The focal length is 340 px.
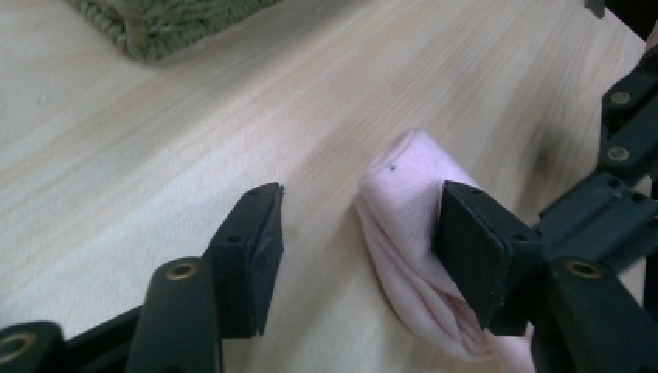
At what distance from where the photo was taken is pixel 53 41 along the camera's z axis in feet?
0.360

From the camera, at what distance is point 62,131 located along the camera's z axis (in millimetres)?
100

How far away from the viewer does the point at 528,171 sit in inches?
6.85

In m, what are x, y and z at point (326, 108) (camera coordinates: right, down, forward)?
(-0.001, -0.033, 0.141)

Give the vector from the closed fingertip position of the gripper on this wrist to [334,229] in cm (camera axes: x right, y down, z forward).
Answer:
(-0.8, 0.8, 0.6)

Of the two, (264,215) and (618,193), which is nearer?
(264,215)

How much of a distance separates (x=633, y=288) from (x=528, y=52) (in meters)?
0.155

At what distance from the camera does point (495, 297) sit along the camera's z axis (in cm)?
6.8

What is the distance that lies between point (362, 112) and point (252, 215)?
0.086 metres

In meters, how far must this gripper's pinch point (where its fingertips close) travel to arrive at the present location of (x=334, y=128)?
0.040

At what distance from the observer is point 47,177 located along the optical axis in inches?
3.67

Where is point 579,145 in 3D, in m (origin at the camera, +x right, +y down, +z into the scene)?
(0.152, -0.025, 0.203)

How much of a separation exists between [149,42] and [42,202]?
0.059m

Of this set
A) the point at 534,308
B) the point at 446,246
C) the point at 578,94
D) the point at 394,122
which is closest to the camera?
the point at 534,308

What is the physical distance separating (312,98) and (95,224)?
0.089 m

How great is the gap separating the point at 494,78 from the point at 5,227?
225 millimetres

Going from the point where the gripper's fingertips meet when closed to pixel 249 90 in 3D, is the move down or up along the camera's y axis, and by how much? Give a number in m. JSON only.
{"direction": "up", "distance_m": 0.044}

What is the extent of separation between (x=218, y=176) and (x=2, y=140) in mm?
58

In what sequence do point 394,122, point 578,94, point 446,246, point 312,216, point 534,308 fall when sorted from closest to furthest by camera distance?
point 534,308 < point 446,246 < point 312,216 < point 394,122 < point 578,94

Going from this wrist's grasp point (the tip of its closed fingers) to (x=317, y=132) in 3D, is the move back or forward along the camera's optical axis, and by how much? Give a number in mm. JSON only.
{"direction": "forward", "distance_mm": 20}

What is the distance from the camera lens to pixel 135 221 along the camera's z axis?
0.097m

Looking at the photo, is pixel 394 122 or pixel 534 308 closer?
pixel 534 308

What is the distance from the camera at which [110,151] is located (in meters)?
0.102

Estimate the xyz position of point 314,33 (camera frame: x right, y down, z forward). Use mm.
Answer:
(-7, -71, 157)

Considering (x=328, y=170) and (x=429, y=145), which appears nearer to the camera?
(x=429, y=145)

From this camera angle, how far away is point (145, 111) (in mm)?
111

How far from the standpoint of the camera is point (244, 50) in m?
0.137
